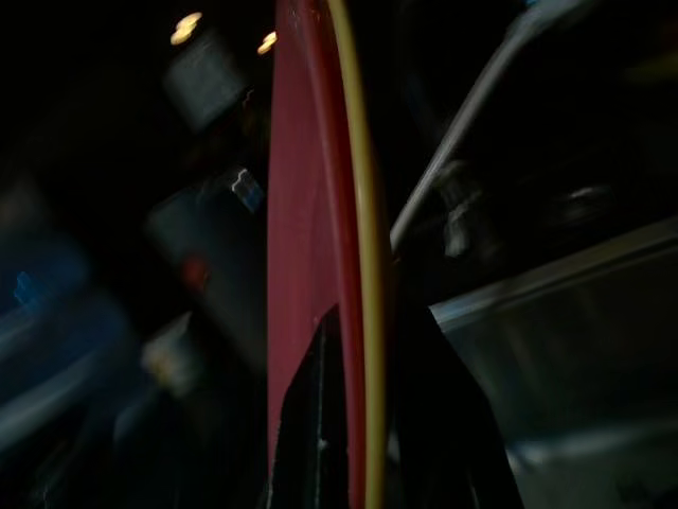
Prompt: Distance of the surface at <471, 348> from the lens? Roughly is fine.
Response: Roughly 48 cm

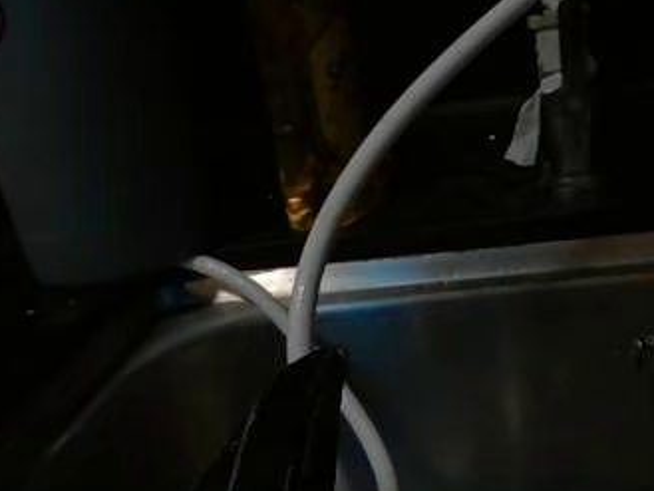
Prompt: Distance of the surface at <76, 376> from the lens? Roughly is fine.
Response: Roughly 43 cm

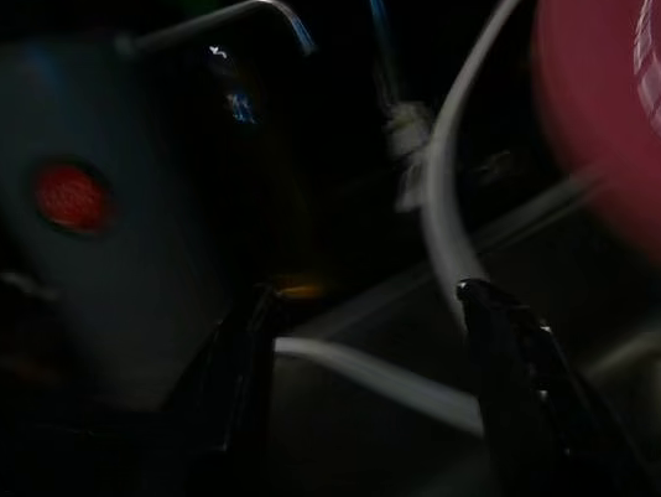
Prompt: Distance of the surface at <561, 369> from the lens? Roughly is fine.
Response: Roughly 8 cm

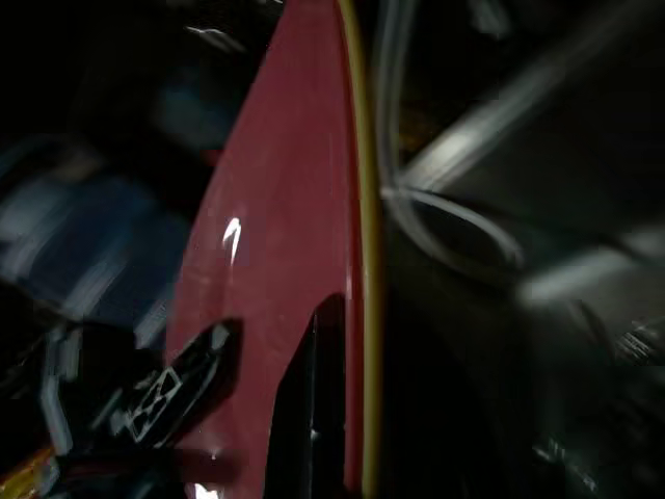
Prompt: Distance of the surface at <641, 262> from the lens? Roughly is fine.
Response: Roughly 40 cm

